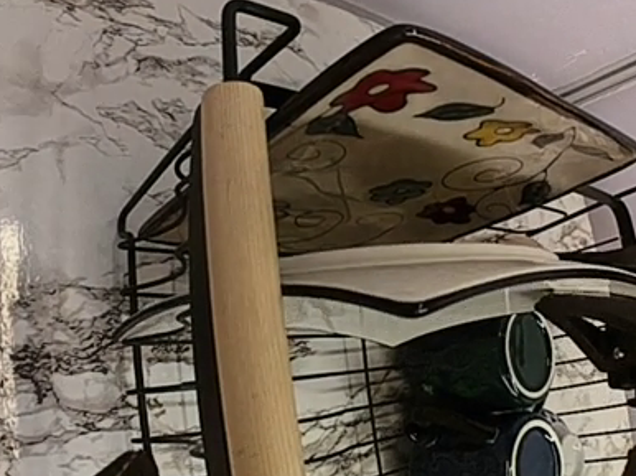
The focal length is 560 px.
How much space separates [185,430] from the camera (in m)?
0.316

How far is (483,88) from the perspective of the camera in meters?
0.189

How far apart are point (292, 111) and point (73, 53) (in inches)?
8.69

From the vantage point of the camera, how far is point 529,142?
9.89 inches

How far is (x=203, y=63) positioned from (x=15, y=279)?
209mm

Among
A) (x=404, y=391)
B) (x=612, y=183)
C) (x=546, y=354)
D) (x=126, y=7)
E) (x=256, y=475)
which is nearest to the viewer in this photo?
(x=256, y=475)

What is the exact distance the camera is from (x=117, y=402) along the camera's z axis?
0.295 meters

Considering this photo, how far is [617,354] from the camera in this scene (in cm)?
27.5

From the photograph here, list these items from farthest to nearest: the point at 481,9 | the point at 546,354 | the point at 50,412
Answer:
the point at 481,9
the point at 546,354
the point at 50,412

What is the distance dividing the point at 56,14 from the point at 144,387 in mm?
246

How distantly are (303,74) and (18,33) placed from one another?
9.39 inches

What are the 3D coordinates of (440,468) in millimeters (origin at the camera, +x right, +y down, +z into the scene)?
(83, 165, 365)

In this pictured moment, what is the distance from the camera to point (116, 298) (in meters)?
0.312

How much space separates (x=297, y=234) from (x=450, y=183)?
101 mm

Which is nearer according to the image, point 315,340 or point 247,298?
point 247,298

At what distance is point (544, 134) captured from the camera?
0.783 ft

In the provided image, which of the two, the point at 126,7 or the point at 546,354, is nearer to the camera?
the point at 126,7

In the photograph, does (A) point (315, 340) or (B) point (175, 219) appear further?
(A) point (315, 340)

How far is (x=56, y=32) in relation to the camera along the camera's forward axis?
0.323 m

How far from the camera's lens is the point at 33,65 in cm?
30.9

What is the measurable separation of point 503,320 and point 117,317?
0.252 m

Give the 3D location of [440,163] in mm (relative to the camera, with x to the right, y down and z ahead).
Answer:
(61, -37, 271)

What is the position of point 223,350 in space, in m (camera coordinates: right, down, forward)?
(-0.024, 0.028, 0.137)
